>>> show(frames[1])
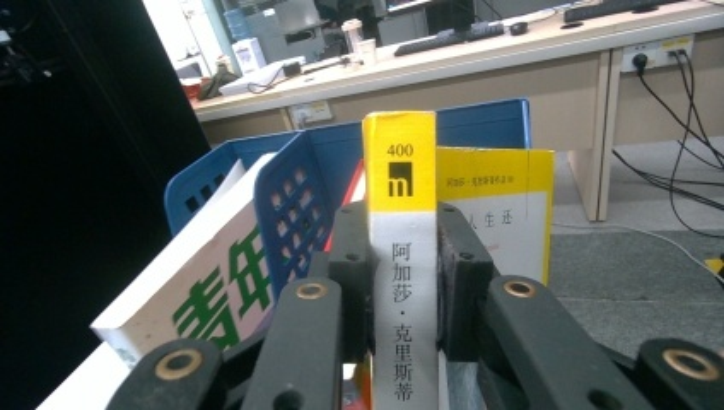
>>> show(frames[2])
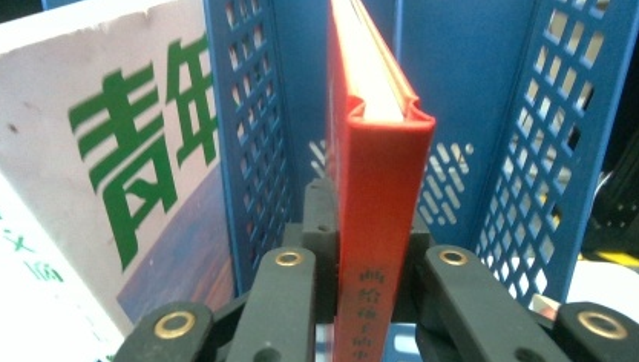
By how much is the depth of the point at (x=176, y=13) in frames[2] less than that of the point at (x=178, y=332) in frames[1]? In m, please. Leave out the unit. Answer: 0.062
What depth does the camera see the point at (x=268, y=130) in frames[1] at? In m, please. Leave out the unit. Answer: 1.672
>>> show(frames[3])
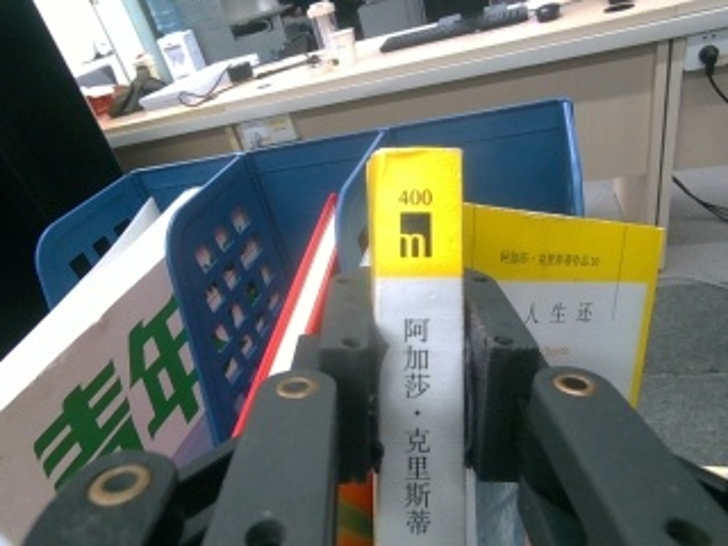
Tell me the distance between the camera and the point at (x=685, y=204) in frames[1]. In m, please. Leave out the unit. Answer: 1.450
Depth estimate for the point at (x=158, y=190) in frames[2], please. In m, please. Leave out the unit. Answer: 0.123
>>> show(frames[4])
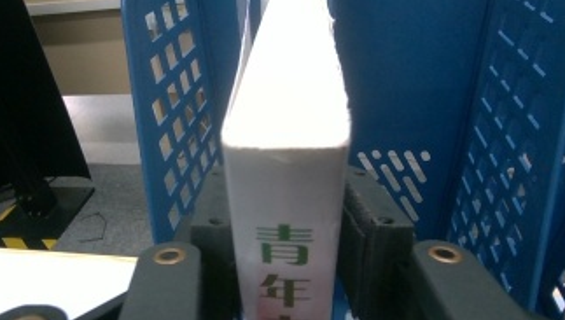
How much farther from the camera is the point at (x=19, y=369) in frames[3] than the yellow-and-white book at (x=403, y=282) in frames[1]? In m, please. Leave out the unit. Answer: 0.077
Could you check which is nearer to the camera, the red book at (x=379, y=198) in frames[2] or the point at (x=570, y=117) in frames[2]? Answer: red book at (x=379, y=198) in frames[2]
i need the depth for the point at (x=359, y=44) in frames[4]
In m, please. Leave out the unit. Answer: 0.231
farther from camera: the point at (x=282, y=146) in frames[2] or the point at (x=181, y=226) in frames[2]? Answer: point at (x=282, y=146) in frames[2]
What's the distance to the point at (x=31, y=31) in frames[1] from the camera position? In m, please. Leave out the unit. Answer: 1.140
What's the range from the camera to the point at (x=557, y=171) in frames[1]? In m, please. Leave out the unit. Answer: 1.864
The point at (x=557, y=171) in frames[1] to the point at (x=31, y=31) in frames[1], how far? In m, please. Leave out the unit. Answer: 2.165
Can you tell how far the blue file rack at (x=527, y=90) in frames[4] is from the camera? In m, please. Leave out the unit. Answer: 0.172
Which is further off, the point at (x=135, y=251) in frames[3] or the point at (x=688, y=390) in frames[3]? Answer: point at (x=688, y=390) in frames[3]
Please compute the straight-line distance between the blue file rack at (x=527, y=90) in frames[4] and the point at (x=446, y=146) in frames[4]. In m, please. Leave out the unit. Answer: 0.093
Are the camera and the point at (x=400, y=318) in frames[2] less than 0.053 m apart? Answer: No.
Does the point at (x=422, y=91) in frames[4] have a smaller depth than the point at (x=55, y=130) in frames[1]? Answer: Yes.
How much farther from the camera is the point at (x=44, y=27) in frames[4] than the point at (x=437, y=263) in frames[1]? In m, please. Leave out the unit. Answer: 1.332
